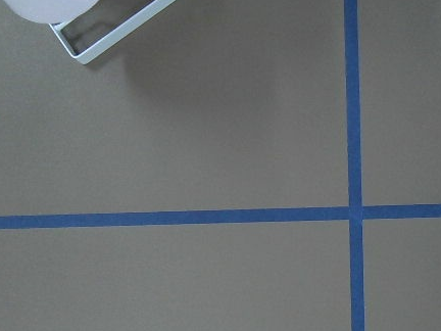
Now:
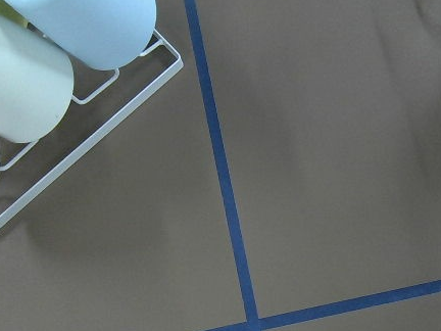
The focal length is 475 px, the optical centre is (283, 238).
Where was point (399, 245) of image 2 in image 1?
out of view
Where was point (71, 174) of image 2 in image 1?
[180, 6]
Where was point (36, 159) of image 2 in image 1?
out of view
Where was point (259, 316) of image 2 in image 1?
[363, 203]
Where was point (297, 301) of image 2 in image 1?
[408, 195]
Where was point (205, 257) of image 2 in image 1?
[315, 128]
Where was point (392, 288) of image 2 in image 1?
out of view
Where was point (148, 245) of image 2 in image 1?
[254, 104]
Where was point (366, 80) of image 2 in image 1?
out of view
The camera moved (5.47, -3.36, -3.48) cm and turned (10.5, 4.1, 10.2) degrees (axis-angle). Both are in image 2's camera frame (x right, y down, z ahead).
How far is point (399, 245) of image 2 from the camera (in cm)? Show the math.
Match in image 1: out of view, so can't triangulate
Depth by eye ≈ 40.7 cm
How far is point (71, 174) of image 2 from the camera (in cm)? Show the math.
Match in image 1: (180, 6)
Lens distortion: small
With the camera's turn undone = (180, 6) rotated by (-10.5, -4.1, -10.2) degrees = (121, 125)
Shift in x = 121 - 71 = 50 px
Pixels from centre = 121 - 283 = -162 px
Depth = (focal length × move right - pixels from centre × move ahead) / shift = (475 × 5.47 - (-162) × (-3.48)) / 50 = (2598.25 - 563.76) / 50 = 2034.49 / 50 = 40.7 cm
